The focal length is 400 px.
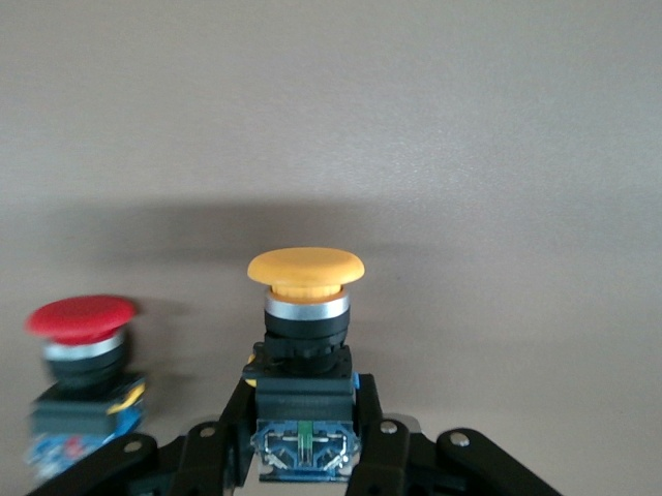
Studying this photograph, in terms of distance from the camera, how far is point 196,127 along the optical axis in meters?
0.18

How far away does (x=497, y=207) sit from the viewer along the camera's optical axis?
0.624 ft

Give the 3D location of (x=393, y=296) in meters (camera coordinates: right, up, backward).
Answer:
(0.029, -0.023, -0.194)

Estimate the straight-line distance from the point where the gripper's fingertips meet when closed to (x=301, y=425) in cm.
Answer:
3.0

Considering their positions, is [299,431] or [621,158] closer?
[299,431]

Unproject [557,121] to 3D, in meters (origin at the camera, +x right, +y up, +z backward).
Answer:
(0.104, 0.060, -0.185)

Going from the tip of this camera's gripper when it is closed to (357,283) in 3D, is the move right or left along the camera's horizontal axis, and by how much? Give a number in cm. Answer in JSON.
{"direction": "right", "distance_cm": 2.2}

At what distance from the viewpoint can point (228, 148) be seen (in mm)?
182

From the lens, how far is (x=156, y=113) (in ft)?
0.59

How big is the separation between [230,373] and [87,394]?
0.06 meters

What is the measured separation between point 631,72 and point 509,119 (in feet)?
0.20

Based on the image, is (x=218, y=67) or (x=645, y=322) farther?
(x=645, y=322)

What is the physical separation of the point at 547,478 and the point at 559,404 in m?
0.04

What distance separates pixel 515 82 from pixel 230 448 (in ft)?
0.62

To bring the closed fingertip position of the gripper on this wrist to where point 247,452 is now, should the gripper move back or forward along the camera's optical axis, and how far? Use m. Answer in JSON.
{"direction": "back", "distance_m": 0.028}

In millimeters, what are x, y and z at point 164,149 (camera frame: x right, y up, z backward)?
(-77, 46, -181)

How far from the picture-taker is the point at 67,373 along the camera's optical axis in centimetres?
16.8

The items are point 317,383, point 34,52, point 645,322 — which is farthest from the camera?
point 645,322

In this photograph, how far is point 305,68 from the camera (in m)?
0.18

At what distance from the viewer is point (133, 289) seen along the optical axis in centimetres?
19.0

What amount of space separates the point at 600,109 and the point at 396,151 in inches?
3.85

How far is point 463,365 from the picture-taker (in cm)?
20.1

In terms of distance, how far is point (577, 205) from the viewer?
0.19m

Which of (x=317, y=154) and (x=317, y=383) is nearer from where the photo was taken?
(x=317, y=383)

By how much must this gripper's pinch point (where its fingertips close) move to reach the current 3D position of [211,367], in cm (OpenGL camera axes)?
(-4.9, 0.2, -3.2)

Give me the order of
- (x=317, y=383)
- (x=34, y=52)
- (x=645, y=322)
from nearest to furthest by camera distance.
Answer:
(x=317, y=383) < (x=34, y=52) < (x=645, y=322)

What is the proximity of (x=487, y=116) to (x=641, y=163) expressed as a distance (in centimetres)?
7.9
